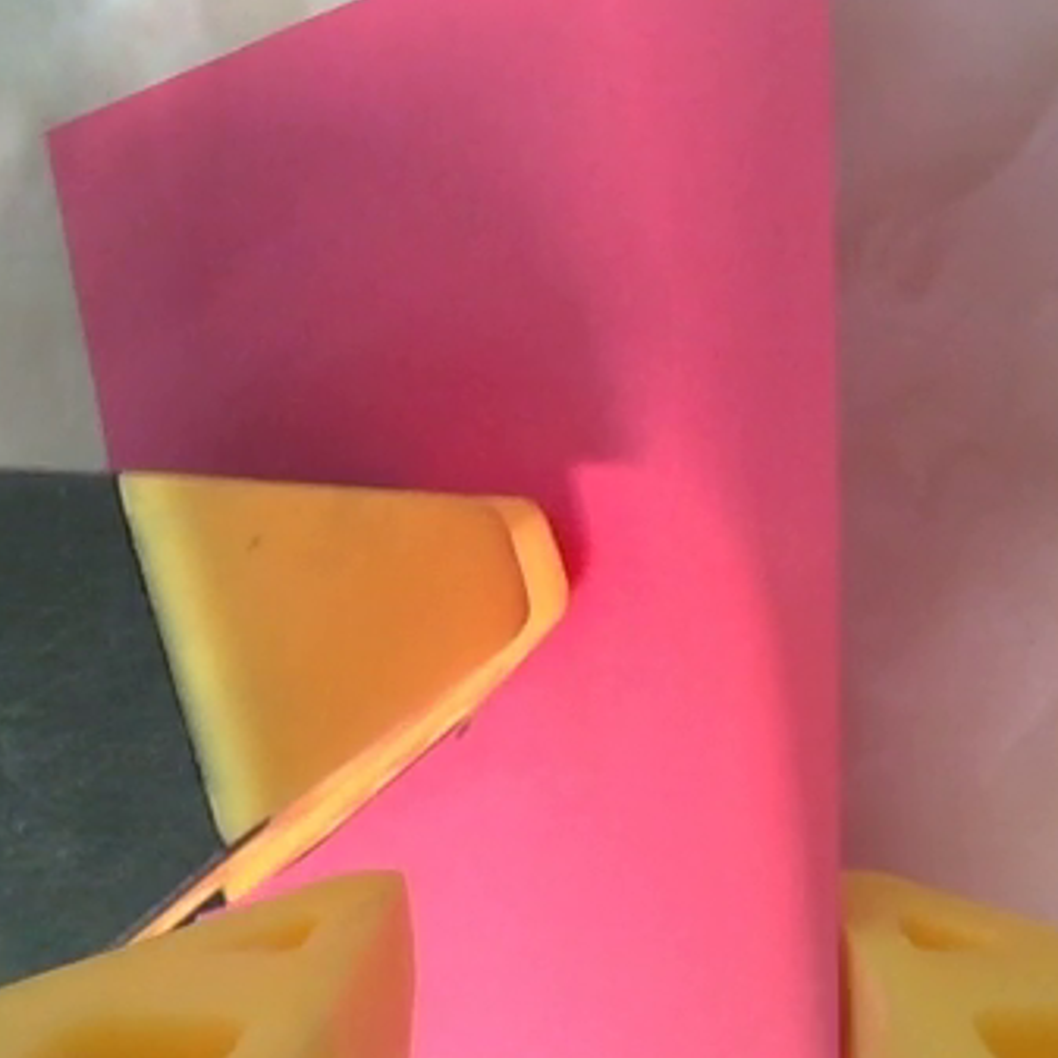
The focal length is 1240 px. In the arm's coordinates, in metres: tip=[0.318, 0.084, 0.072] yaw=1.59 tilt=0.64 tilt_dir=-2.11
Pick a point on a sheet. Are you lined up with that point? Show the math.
Sheet: pixel (635, 481)
Spot straight below the gripper: (889, 707)
Error right in the picture ≈ -0.034 m
Error up in the picture ≈ 0.025 m
Picture right, in the arm's axes = (cos(yaw), sin(yaw)) = (cos(1.59), sin(1.59)) = (-0.019, 1.000)
Picture up, in the arm's axes = (-sin(yaw), cos(yaw)) = (-1.000, -0.019)
Move = error right × picture right + error up × picture up = -0.034 × (-0.019, 1.000) + 0.025 × (-1.000, -0.019) = (-0.024, -0.034) m
Goal = tip + move = (0.318, 0.084) + (-0.024, -0.034) = (0.294, 0.050) m
Length of the move = √((-0.024)² + (-0.034)²) = 0.042 m
Lined up (within 0.02 m)? 0.042 ≥ 0.02, so no
